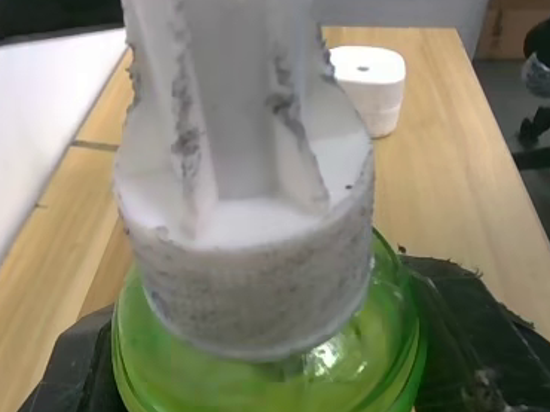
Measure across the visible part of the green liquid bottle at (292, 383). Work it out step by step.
True span ≈ 3.7 cm
Edge pixels: (125, 408), (425, 364)
Span in the image = √((425 - 125)² + (408 - 364)²) = 303 px
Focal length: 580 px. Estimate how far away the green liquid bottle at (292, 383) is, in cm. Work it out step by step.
Distance from the camera = focal length · true span / span in the image = 580 · 3.7 / 303 = 7.1 cm
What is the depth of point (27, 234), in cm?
36.2
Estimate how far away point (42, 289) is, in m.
0.33
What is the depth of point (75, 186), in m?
0.39
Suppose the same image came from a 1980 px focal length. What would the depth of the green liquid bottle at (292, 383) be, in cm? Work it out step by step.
Distance from the camera = focal length · true span / span in the image = 1980 · 3.7 / 303 = 24.2 cm
